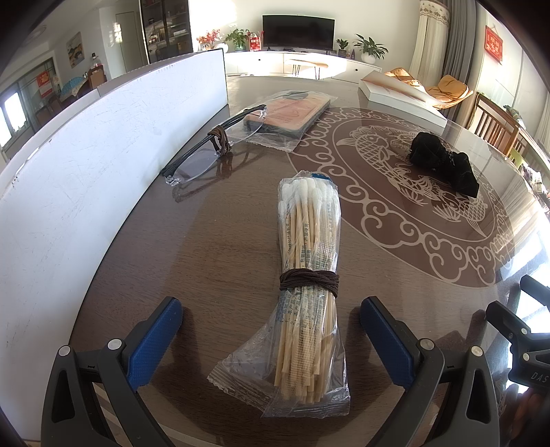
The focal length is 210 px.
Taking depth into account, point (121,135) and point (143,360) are 6.3 inches apart.
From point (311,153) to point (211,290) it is 6.5 inches.
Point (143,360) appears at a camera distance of 2.5 inches.
